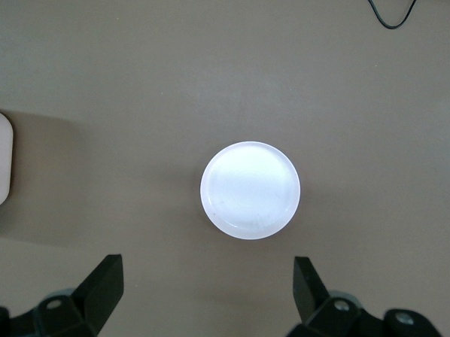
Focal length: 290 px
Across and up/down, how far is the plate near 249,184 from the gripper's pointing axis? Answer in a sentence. The sideways and vertical offset from the gripper's axis to the plate near 249,184 is 0.050 m right and 0.036 m down.
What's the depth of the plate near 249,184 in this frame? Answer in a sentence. The plate near 249,184 sits 0.552 m from the camera.
